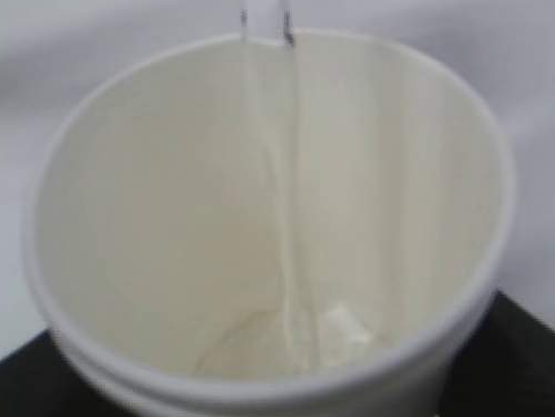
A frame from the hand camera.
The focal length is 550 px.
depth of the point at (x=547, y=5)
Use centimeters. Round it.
37 centimeters
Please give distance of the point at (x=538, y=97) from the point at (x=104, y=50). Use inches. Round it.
12 inches
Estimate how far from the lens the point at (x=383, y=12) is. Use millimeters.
392 millimeters
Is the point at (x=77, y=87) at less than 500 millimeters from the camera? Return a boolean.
true
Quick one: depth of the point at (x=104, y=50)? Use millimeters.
405 millimeters
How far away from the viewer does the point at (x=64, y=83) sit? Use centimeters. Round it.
38 centimeters
